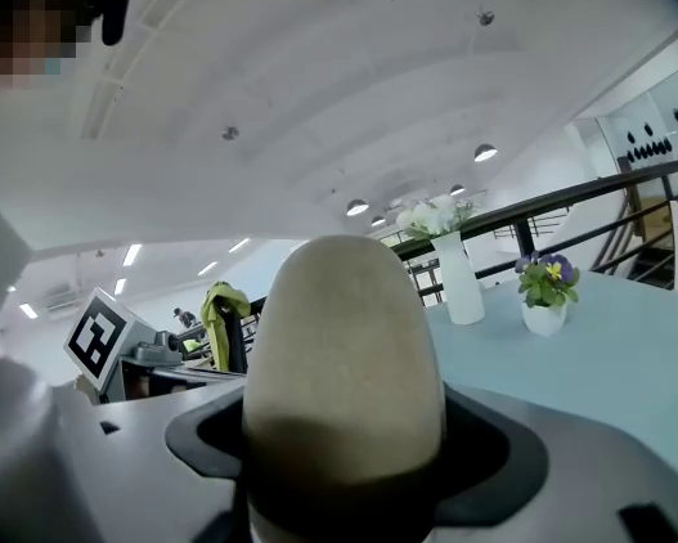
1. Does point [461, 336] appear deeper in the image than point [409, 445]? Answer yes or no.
yes
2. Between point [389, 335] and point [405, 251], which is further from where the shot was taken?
point [405, 251]
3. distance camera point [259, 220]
roughly 357.3 centimeters
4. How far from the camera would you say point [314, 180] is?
roughly 418.4 centimeters
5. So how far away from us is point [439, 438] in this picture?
roughly 6.5 centimeters
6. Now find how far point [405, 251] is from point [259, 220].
roughly 344.3 centimeters
